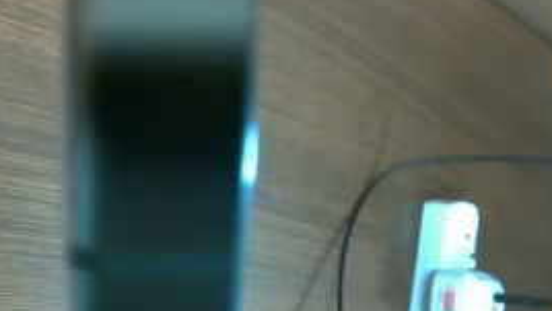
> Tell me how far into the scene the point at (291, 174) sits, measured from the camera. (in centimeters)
about 48.4 centimeters
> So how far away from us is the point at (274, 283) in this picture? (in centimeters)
about 47.3 centimeters
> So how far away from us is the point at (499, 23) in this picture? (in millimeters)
about 681 millimeters
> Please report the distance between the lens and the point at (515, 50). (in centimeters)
about 70.5 centimeters
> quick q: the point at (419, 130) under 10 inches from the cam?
no
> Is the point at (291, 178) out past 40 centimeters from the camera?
yes
